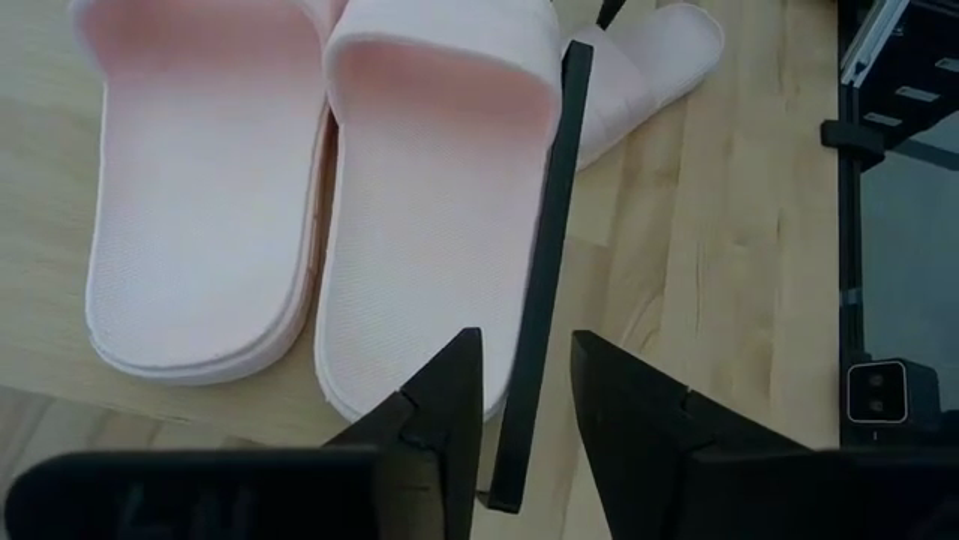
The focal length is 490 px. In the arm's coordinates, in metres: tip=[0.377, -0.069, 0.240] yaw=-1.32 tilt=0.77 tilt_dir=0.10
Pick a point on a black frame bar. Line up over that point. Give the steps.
Black frame bar: at (544, 255)
Going straight down, the gripper lands at: (489, 399)
Offset right in the picture ≈ 0.022 m
Offset up in the picture ≈ 0.053 m
Picture right, in the arm's axes = (cos(yaw), sin(yaw)) = (cos(-1.32), sin(-1.32)) = (0.248, -0.969)
Picture up, in the arm's axes = (-sin(yaw), cos(yaw)) = (0.969, 0.248)
Move = offset right × picture right + offset up × picture up = 0.022 × (0.248, -0.969) + 0.053 × (0.969, 0.248) = (0.057, -0.008) m
New position = tip + move = (0.377, -0.069) + (0.057, -0.008) = (0.434, -0.077) m
Distance to move = √(0.057² + (-0.008)²) = 0.058 m
Lined up before the move (within 0.02 m)? 0.058 ≥ 0.02, so no
